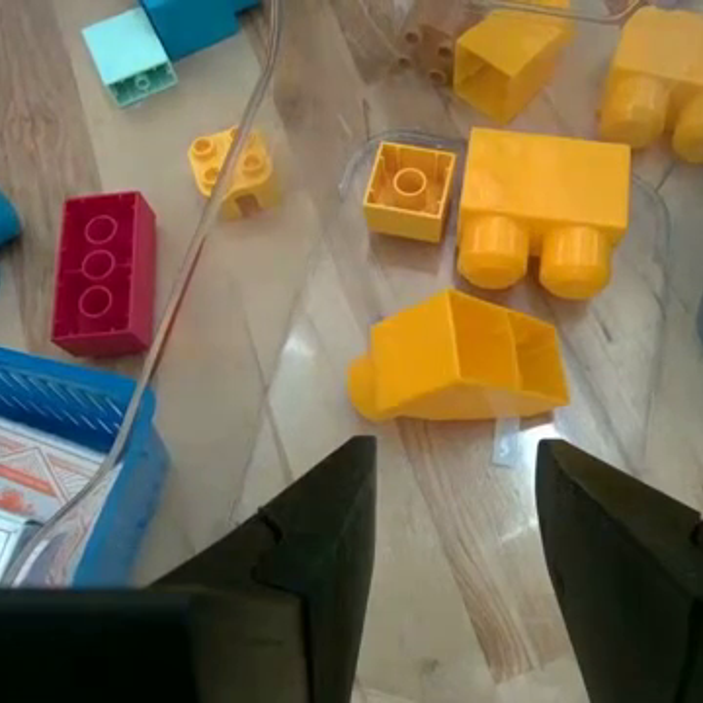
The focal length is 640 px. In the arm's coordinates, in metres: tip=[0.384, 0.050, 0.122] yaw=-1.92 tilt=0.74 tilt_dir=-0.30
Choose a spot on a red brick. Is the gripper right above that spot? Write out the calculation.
Red brick: at (100, 270)
Where the gripper would land: (443, 542)
Gap right in the image ≈ -0.138 m
Gap up in the image ≈ 0.105 m
Image right, in the arm's axes = (cos(yaw), sin(yaw)) = (cos(-1.92), sin(-1.92)) = (-0.342, -0.940)
Image up, in the arm's axes = (-sin(yaw), cos(yaw)) = (0.940, -0.342)
Move = gap right × image right + gap up × image up = -0.138 × (-0.342, -0.940) + 0.105 × (0.940, -0.342) = (0.146, 0.094) m
Goal = tip + move = (0.384, 0.050) + (0.146, 0.094) = (0.530, 0.144) m
Distance to move = √(0.146² + 0.094²) = 0.174 m
Lined up (within 0.02 m)? 0.174 ≥ 0.02, so no
